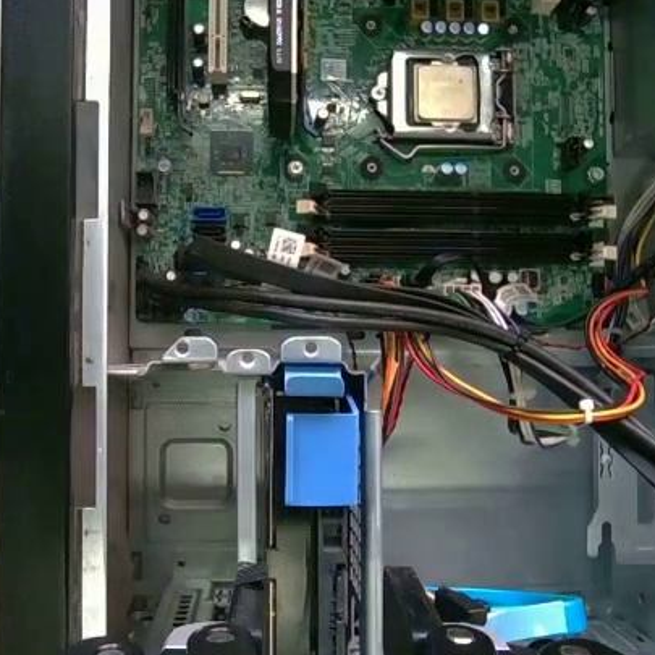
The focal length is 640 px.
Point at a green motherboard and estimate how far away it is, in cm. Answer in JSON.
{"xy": [227, 177], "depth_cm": 32.1}
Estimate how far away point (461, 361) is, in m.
0.340
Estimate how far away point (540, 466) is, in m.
0.343
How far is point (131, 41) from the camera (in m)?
0.321
